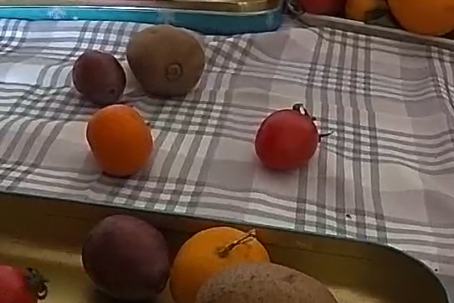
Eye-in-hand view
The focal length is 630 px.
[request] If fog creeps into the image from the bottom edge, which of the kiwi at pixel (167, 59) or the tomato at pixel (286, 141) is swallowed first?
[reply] the tomato
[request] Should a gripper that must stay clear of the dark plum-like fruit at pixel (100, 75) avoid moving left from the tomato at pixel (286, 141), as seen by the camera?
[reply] yes
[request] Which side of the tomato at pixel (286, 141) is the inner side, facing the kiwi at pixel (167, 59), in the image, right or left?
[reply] left
